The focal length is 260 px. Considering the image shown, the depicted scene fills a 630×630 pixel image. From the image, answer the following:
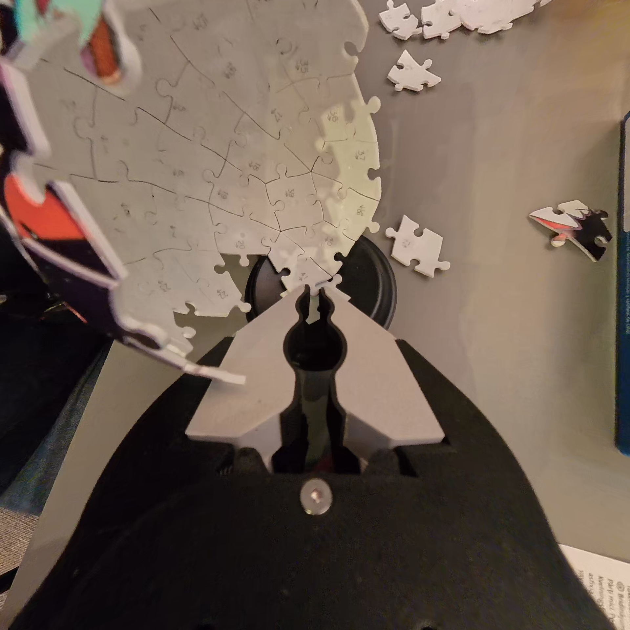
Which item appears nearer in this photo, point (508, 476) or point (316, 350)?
point (508, 476)

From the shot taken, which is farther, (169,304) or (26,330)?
(26,330)

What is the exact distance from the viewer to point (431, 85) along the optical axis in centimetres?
18.6

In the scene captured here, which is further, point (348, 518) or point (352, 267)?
point (352, 267)

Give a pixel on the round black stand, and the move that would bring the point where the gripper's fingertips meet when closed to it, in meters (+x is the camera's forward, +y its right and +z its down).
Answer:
(368, 283), offset (-0.004, 0.030, -0.003)

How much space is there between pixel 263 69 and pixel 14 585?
27.8 cm

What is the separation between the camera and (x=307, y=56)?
102 mm

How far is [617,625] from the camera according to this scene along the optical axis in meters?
0.103

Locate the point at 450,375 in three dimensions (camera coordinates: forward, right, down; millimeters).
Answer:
(137, 70, 31)

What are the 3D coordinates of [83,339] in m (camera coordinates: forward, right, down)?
(0.182, -0.160, 0.017)

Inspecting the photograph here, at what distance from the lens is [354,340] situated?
0.095 m

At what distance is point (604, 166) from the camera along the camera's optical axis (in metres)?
0.153

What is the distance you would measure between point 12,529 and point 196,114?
1.351 meters

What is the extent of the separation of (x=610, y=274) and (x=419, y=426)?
15.4 cm

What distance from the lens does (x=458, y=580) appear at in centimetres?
4.0

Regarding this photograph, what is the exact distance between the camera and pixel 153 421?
0.067 m

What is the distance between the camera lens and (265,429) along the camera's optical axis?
6.7 centimetres
